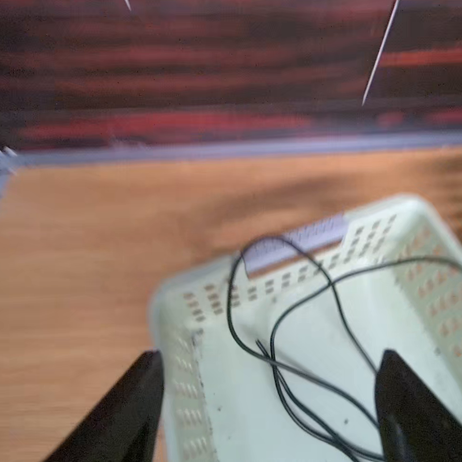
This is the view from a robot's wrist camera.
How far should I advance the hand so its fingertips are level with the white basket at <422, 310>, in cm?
13.5 centimeters forward.
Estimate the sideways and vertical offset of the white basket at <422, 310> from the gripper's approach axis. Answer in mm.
It's 135 millimeters right and 120 millimeters down.
